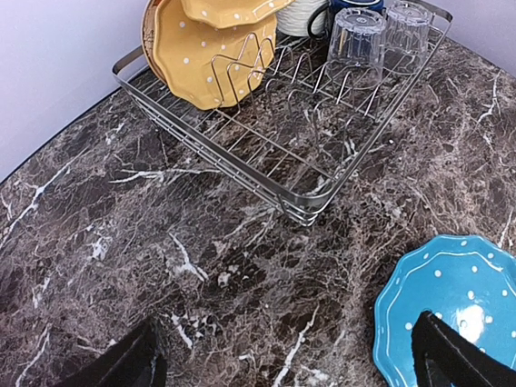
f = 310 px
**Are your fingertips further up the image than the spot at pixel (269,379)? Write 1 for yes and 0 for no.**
1.

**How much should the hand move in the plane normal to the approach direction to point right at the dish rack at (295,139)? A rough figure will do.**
It's 0.01 m to the right and 0.04 m down in the gripper's frame.

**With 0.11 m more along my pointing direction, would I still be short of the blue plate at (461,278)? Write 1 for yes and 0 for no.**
1

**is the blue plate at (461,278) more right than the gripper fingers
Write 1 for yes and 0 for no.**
1

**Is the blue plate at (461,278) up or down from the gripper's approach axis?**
Shift down.

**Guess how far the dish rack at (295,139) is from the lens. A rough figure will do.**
Depth: 0.40 m.

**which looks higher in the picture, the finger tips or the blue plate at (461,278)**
The blue plate at (461,278) is higher in the picture.

